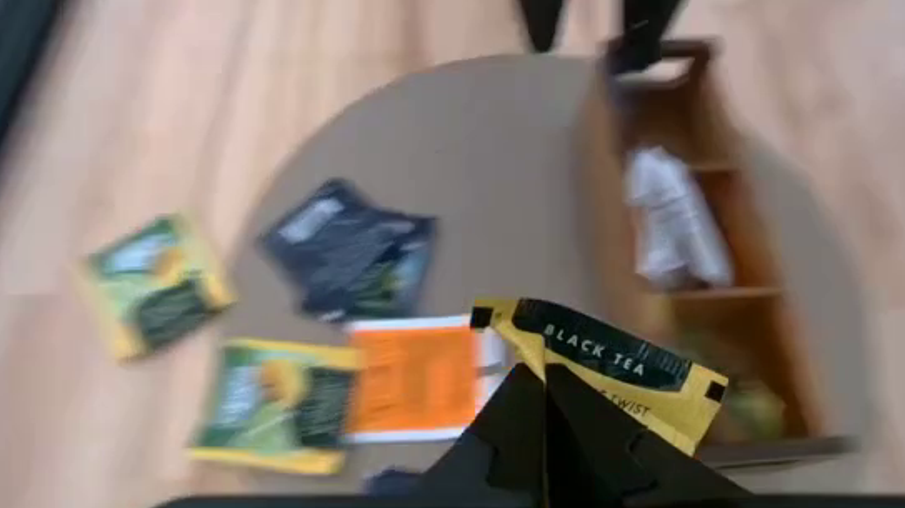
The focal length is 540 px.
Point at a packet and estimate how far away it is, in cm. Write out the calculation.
Position in the image: (282, 382)
Edges: (214, 394), (346, 414)
Size in the image = √((346 - 214)² + (414 - 394)²) = 134 px
Actual size ≈ 7.0 cm
Depth = focal length × actual size / size in the image = 540 × 7.0 / 134 = 28.2 cm
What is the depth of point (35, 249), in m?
0.316
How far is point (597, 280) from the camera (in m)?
0.322
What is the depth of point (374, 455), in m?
0.275
